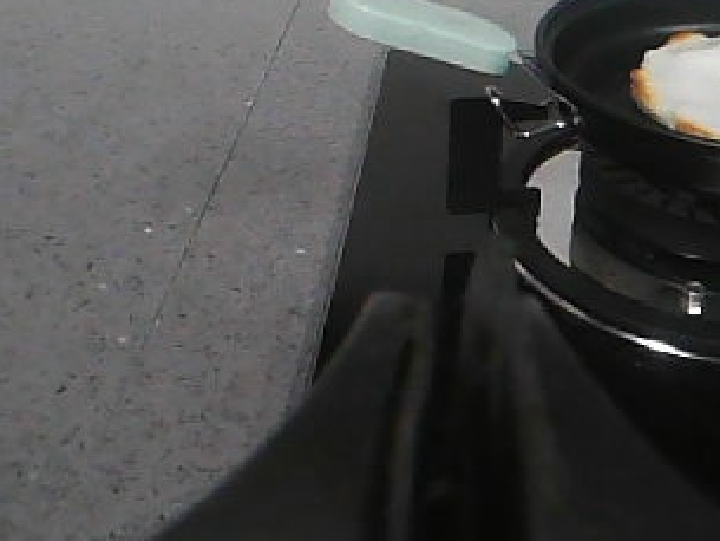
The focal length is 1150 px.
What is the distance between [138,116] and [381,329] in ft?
1.554

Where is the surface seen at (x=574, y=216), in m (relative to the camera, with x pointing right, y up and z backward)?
(0.085, 0.021, -0.457)

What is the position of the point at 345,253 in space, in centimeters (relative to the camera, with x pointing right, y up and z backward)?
(-0.5, 0.7, -45.8)

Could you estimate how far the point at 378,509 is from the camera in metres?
0.076

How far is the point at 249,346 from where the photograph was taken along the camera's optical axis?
41.6 cm

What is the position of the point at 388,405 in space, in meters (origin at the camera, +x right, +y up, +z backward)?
(0.002, -0.010, -0.092)

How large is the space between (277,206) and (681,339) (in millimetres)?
182

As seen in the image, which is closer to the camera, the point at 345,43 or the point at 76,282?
the point at 76,282

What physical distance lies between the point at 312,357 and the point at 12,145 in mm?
210

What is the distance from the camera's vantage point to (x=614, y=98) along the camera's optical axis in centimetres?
44.9

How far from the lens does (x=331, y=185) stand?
51.0 centimetres

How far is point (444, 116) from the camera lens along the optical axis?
1.830ft

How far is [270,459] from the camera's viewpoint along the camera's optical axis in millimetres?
83

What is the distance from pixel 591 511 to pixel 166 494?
297 millimetres

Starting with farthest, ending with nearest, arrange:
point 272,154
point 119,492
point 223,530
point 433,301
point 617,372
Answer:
point 272,154
point 433,301
point 617,372
point 119,492
point 223,530

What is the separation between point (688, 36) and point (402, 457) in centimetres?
40.6

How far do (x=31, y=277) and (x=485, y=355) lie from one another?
0.374 m

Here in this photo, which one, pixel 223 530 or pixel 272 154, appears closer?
pixel 223 530

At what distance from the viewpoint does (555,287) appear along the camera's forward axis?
42.1 centimetres

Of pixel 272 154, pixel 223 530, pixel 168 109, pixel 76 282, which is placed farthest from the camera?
pixel 168 109

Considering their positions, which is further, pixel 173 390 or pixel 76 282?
pixel 76 282

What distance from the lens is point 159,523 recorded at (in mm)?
351

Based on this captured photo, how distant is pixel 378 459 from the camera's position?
0.271ft
